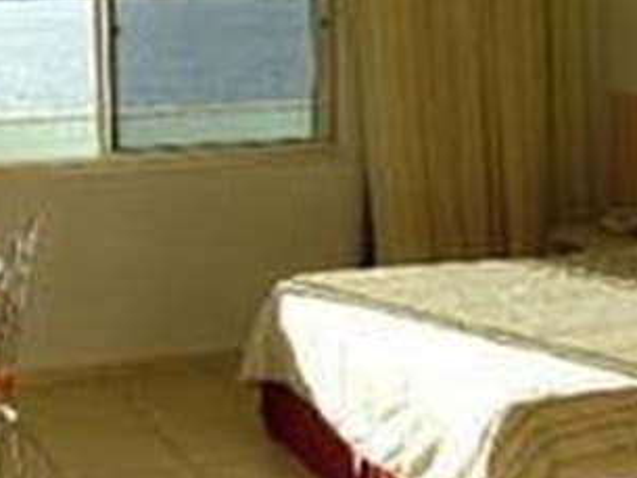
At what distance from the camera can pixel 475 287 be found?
16.9ft

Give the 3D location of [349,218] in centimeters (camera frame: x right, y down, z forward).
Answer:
(13, -9, 659)

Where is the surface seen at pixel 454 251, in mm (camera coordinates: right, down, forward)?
(550, 50, 6537)

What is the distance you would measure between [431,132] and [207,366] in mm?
1292

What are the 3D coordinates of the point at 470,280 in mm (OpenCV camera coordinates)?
(495, 135, 5246)

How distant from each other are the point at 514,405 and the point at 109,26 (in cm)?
296

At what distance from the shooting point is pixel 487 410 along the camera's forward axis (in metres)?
3.91

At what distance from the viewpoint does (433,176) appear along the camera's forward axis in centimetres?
646

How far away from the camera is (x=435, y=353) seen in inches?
170

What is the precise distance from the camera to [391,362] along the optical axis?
4.37m

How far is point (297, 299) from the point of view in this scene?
5.13 m

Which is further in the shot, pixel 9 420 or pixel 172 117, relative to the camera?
pixel 172 117

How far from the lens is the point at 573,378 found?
403 cm

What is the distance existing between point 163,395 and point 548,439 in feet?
8.13

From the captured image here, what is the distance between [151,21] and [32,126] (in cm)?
62

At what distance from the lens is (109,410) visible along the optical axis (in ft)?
19.3

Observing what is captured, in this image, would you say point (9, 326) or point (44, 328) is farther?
point (44, 328)

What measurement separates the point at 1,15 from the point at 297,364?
2020 mm

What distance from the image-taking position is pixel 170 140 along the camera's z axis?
21.0 feet

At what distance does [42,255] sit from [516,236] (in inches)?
76.2
